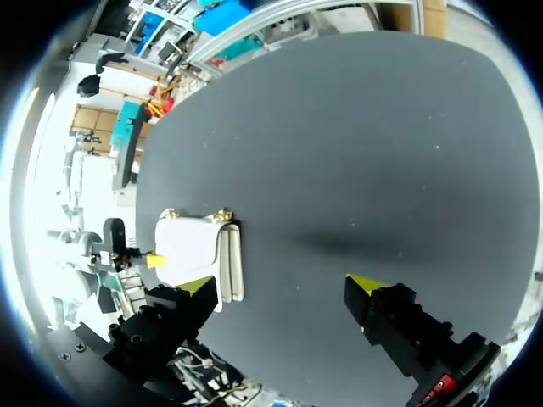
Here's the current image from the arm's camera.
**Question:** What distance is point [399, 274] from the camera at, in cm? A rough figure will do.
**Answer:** approx. 16 cm

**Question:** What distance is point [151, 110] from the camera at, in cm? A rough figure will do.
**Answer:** approx. 206 cm

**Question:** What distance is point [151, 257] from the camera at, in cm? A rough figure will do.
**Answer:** approx. 27 cm

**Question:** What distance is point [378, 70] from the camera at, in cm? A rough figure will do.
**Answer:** approx. 16 cm

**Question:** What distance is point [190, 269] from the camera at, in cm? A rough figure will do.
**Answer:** approx. 25 cm

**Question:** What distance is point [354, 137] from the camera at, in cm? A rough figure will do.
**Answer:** approx. 19 cm

